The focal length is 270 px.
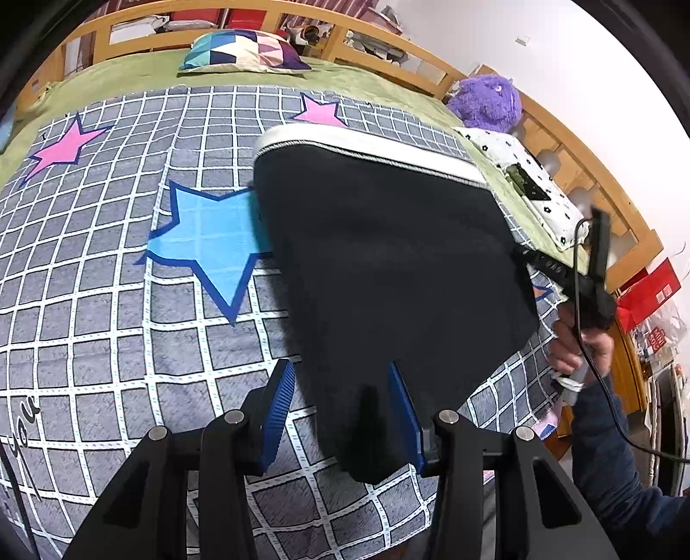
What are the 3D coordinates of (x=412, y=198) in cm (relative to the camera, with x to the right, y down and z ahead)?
(6.8, -9.6, 23.4)

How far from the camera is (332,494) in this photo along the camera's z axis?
14.1 centimetres

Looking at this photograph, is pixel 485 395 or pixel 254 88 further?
pixel 254 88

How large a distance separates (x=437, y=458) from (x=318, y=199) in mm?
185

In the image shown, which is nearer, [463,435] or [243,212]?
[463,435]

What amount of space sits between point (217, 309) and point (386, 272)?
0.408 feet

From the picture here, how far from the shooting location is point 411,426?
7.5cm

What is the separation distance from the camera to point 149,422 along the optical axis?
0.120m

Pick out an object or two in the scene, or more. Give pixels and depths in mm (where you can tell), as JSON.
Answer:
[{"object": "black pants", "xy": [387, 258], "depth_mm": 195}, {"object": "checked blanket", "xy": [107, 302]}]

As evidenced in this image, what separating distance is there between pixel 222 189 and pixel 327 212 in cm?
13.1

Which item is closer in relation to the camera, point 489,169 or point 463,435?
point 463,435

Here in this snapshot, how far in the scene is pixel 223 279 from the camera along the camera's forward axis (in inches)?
7.49

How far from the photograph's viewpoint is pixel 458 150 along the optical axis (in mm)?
562

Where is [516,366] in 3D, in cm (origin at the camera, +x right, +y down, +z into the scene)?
(21.8, 8.4, 26.9)

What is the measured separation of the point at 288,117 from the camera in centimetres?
37.4

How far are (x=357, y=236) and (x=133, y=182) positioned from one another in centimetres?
25.2

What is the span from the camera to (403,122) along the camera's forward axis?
499mm

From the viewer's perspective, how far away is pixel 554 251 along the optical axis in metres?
0.581
